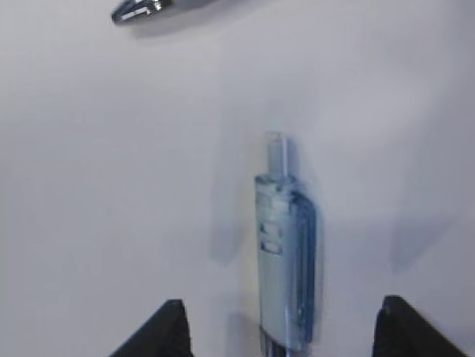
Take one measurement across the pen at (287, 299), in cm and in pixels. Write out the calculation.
Real size ~ 1.5 cm
Opposite edges: (259, 301), (313, 299)
Size in the image = sqrt((313 - 259)**2 + (301 - 299)**2) = 54 px
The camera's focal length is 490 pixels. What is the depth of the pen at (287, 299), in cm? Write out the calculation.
Distance from the camera = focal length * real size / size in the image = 490 * 1.5 / 54 = 13.6 cm
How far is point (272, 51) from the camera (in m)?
0.123
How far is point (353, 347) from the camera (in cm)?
14.2
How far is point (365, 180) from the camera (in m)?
0.130
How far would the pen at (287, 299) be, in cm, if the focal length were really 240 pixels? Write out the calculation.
Distance from the camera = focal length * real size / size in the image = 240 * 1.5 / 54 = 6.7 cm
